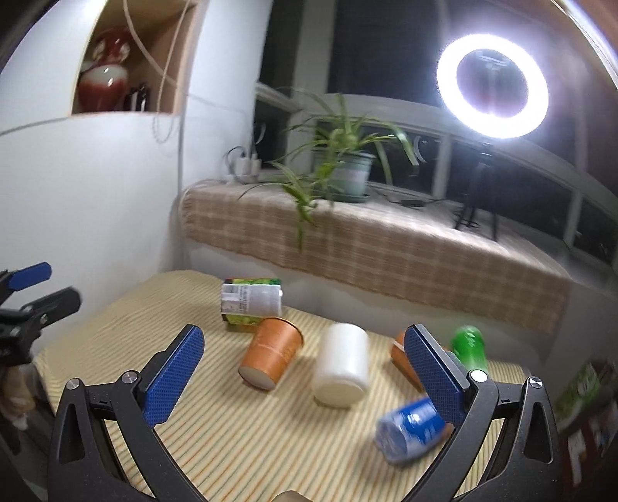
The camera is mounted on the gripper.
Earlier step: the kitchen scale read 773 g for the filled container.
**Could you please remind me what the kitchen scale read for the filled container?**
The kitchen scale read 773 g.

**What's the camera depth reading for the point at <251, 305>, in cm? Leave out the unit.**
35.6

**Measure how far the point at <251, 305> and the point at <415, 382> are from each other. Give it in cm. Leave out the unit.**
27.8

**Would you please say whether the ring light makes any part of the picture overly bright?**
Yes, the ring light is glaring and overexposes the upper right of the picture.

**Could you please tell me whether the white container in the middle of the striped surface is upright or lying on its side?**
The white container is upright.

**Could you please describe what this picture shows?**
A gripper with blue textured pads reaches over a striped surface holding several cups, cans and containers, with a plant and a lit ring light on a cloth-covered ledge by the windows behind.

